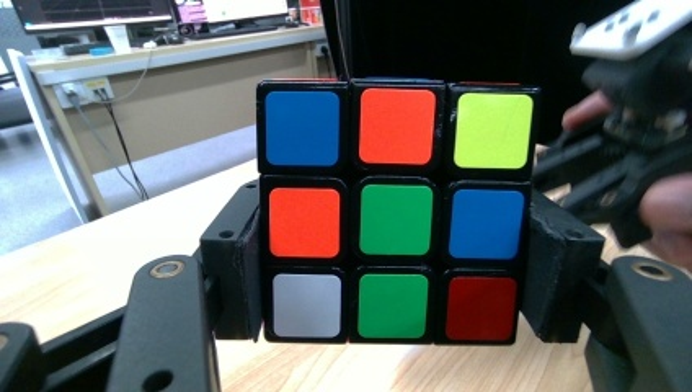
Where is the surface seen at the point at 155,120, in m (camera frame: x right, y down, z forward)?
(-0.785, -0.314, 1.458)

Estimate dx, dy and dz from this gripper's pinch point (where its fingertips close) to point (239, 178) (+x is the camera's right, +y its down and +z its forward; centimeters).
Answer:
(-16.0, -2.6, 38.9)

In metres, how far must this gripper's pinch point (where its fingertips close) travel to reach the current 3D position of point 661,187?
0.14

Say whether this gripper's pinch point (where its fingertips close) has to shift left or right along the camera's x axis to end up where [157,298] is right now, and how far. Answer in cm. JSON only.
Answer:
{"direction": "left", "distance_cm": 4.3}

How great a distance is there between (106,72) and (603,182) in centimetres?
156.8

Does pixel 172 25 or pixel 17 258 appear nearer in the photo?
pixel 17 258

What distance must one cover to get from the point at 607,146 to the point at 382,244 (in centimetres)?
19.7

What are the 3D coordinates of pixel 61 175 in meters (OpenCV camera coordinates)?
(-1.175, -0.085, 1.451)

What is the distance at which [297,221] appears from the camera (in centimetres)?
8.3

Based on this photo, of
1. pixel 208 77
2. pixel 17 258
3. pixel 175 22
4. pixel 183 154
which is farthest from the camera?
pixel 183 154

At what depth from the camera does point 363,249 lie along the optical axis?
0.276ft

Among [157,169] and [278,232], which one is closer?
[278,232]

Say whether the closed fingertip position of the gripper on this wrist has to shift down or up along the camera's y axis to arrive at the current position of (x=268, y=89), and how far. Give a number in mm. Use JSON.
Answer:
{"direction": "up", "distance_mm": 25}

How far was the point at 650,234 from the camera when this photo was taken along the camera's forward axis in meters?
0.17

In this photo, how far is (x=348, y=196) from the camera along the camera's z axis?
8.2 centimetres

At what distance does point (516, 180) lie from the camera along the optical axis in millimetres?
80

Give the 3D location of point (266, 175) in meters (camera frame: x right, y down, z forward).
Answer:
(-0.018, -0.005, 0.082)

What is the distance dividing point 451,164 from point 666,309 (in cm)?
4.4

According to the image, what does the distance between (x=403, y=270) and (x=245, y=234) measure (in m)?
0.04

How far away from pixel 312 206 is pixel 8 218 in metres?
2.46

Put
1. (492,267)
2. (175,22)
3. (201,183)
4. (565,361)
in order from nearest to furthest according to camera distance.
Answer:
(492,267) → (565,361) → (201,183) → (175,22)

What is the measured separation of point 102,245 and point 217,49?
137.9 cm

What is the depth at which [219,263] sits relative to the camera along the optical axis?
0.07 metres

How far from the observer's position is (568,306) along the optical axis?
0.07m

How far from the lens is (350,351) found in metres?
0.25

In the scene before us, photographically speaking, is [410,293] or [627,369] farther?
[410,293]

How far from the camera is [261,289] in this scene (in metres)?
0.09
